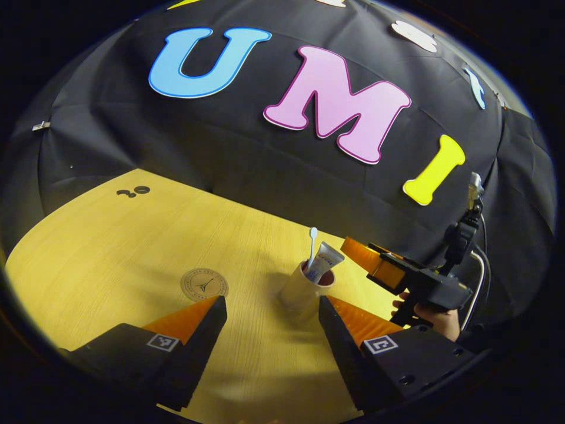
greater camera distance (the coaster at column 204, row 284, the spot at pixel column 236, row 141):
The spot at pixel column 236, row 141.
shallower of the spot at pixel column 405, row 224 and the worktop at column 135, row 247:
The worktop at column 135, row 247.
the cup at column 302, row 293 distance from viewpoint:
32.0 centimetres.
estimated 3D distance, the toothpaste at column 323, row 262 to the spot at pixel column 266, row 238:
25.6 centimetres.
more distant of the toothpaste at column 323, row 262 / the spot at pixel column 314, row 201:
The spot at pixel column 314, row 201.
the spot at pixel column 230, row 344/the spot at pixel column 266, row 238 farther from lens:
The spot at pixel column 266, row 238.
viewer distance to the spot at pixel column 206, row 122:
45.8 centimetres.
